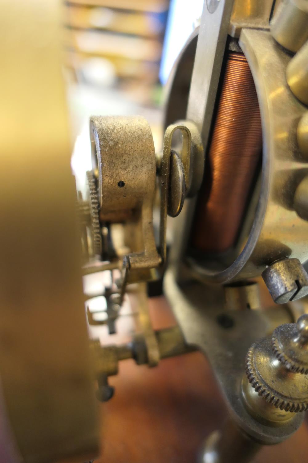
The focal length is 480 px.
**Question:** How far into the scene is the blurred brass disc at pixel [176, 185], counting from the camera (meters)? Answer in a sentence.
**Answer:** The distance from the camera to the blurred brass disc at pixel [176, 185] is 0.110m.

**Question:** Between the surface at [87, 384] and the toothed gear wheel at pixel [95, 213], how far is it (meters)? Answer in a sentence.
**Answer:** The estimated distance from the surface at [87, 384] to the toothed gear wheel at pixel [95, 213] is 0.041m.

**Question:** Please report the distance between the lens and the toothed gear wheel at pixel [95, 213]. I need it in meters. Answer in a sentence.
**Answer:** Judging by eye, the toothed gear wheel at pixel [95, 213] is 0.116m from the camera.

